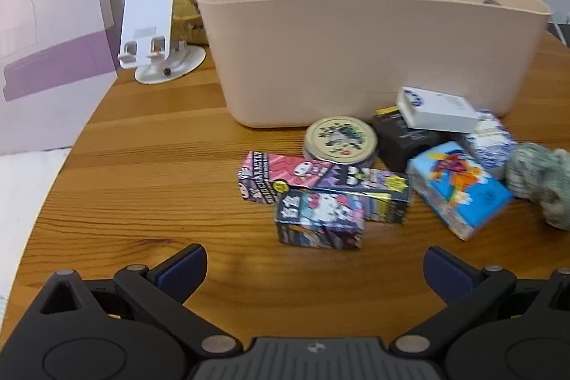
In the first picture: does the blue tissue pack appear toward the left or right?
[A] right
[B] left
[A]
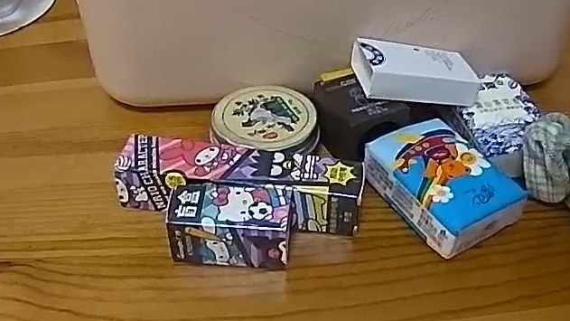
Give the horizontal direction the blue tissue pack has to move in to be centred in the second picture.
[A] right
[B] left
[B]
